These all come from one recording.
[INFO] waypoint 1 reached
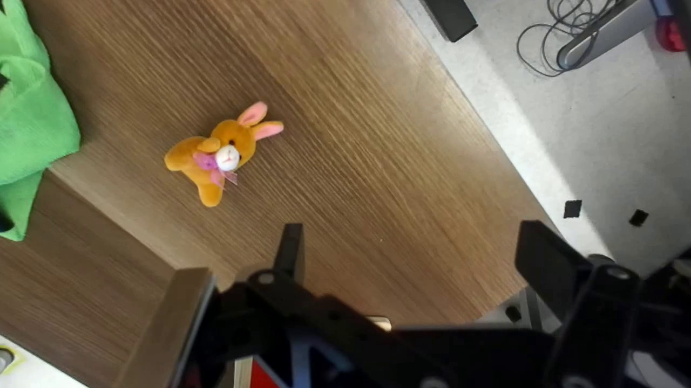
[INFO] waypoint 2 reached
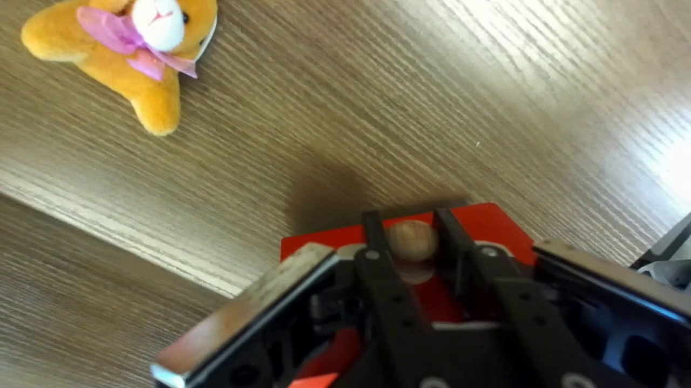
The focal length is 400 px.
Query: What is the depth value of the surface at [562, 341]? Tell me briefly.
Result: The depth at the surface at [562, 341] is 0.079m.
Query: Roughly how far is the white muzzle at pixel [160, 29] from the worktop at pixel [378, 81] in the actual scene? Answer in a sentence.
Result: A string stretched from the white muzzle at pixel [160, 29] to the worktop at pixel [378, 81] would measure 0.097m.
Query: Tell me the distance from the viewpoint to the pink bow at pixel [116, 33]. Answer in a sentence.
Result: Seen from the camera, the pink bow at pixel [116, 33] lies at a depth of 0.140m.
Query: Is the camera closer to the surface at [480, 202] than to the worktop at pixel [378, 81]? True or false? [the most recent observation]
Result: false
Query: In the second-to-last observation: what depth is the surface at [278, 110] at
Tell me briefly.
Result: The surface at [278, 110] is at a depth of 0.315m.
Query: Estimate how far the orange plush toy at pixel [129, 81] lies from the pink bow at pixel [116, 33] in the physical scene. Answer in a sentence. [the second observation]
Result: In the real scene, the pink bow at pixel [116, 33] and the orange plush toy at pixel [129, 81] are separated by 0.022m, point to point.
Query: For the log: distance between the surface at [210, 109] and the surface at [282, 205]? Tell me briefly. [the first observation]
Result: The surface at [210, 109] and the surface at [282, 205] are 0.098m apart.
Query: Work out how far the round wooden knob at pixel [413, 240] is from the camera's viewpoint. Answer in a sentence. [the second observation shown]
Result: Measured from the camera, the round wooden knob at pixel [413, 240] is 0.140m away.
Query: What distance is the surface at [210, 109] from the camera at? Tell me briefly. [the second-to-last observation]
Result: Measured from the camera, the surface at [210, 109] is 0.309m away.
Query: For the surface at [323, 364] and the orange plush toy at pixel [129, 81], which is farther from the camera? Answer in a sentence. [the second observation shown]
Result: Of the surface at [323, 364] and the orange plush toy at pixel [129, 81], the one with the larger depth is the orange plush toy at pixel [129, 81].
